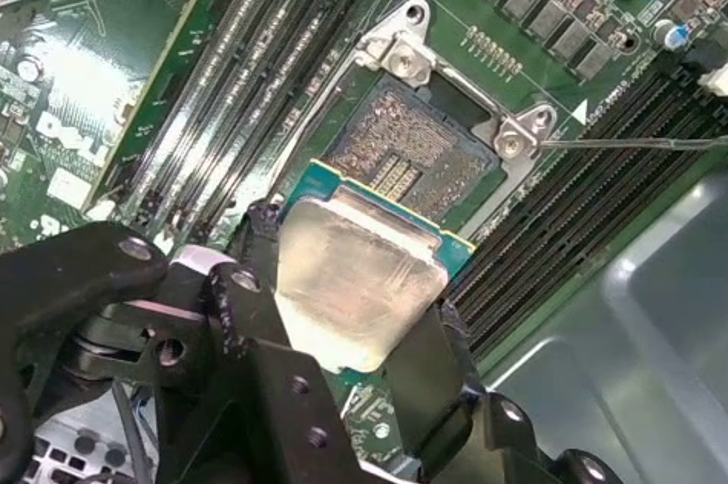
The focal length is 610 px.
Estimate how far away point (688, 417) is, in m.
0.180
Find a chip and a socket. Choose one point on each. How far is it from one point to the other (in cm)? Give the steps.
Chip: pixel (354, 287), depth ≈ 14.7 cm
Socket: pixel (423, 134), depth ≈ 20.5 cm
Offset in the image plane ≈ 6.2 cm
Depth offset = 20.5 - 14.7 = 5.8 cm
Total distance = √(offset in the image plane² + depth offset²) = √(6.2² + 5.8²) = 8.5 cm
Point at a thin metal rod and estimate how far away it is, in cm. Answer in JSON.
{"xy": [646, 143], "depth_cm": 20.2}
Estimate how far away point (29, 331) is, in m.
0.077
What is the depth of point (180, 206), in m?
0.220
